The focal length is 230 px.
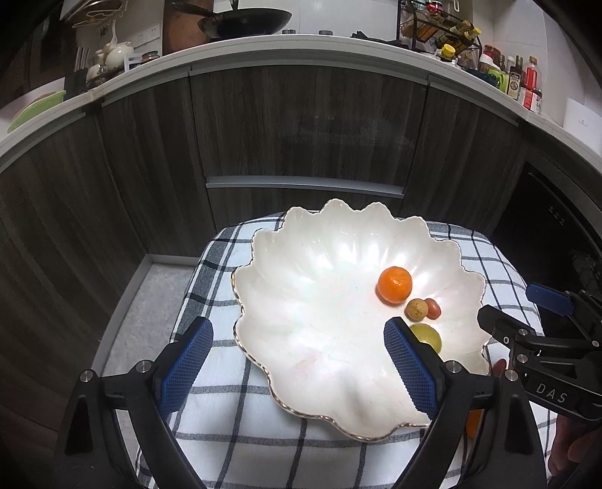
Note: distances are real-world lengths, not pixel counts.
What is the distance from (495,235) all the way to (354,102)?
25.69 inches

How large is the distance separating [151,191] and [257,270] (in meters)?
0.646

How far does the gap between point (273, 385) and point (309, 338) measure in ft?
0.296

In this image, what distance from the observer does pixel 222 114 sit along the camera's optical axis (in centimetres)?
47.7

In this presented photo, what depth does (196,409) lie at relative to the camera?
0.563ft

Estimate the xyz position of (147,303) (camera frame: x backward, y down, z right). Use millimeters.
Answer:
(-790, 193, -620)

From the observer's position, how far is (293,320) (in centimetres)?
24.5

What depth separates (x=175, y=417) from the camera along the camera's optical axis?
0.161m

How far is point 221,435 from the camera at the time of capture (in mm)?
157

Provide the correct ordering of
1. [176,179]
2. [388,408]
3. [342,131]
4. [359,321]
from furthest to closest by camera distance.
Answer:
1. [176,179]
2. [342,131]
3. [359,321]
4. [388,408]

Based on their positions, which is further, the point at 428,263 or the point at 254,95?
the point at 254,95

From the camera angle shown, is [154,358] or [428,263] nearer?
[428,263]

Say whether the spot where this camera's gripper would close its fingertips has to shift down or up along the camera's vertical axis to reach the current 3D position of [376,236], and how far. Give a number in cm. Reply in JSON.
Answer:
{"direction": "up", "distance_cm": 6.2}

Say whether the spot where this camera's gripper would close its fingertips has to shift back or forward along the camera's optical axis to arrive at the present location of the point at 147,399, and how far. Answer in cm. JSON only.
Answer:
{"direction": "back", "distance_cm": 8.0}

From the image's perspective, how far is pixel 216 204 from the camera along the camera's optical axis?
0.674m

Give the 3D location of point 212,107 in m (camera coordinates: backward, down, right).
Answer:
(-0.462, -0.373, -0.215)

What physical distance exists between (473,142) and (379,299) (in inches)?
22.58

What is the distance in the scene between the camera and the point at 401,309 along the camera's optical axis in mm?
259

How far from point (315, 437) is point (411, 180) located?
0.637 meters

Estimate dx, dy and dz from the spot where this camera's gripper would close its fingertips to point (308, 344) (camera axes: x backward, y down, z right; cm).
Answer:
(-9.6, 5.6, 1.1)

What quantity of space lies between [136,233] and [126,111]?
50.4 cm

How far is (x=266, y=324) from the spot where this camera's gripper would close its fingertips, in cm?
9.3

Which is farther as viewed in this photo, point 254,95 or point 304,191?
point 304,191

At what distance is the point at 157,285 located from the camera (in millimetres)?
856

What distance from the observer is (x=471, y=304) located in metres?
0.214

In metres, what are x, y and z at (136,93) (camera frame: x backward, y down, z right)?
(-0.399, -0.452, -0.449)

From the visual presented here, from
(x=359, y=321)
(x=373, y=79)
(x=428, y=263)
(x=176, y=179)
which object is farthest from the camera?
(x=176, y=179)
